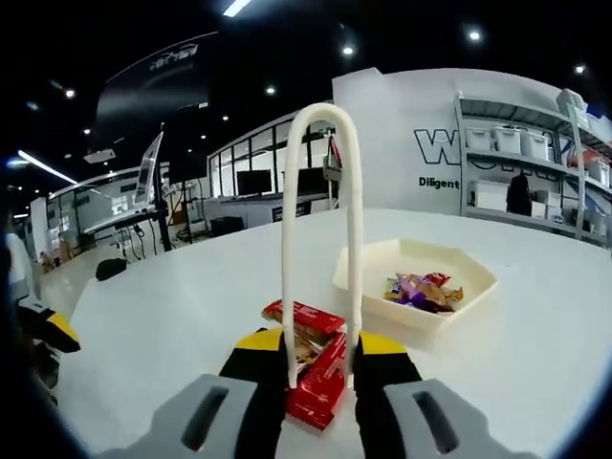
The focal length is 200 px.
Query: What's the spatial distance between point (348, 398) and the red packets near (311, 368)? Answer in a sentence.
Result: It's about 0.034 metres.
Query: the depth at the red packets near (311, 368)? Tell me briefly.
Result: Approximately 0.109 metres.
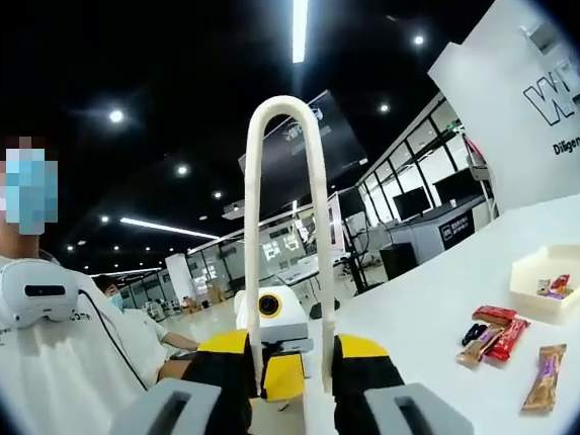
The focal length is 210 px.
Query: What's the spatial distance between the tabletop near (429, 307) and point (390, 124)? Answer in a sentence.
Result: It's about 4.244 metres.
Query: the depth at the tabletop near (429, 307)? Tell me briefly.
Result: Approximately 0.347 metres.
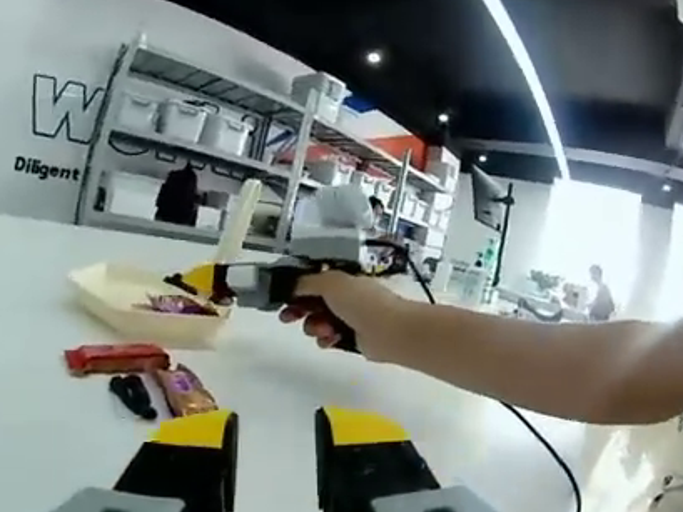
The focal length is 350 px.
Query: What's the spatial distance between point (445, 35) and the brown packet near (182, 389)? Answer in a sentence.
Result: It's about 3.532 metres.
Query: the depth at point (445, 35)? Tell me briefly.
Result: Approximately 2.768 metres.
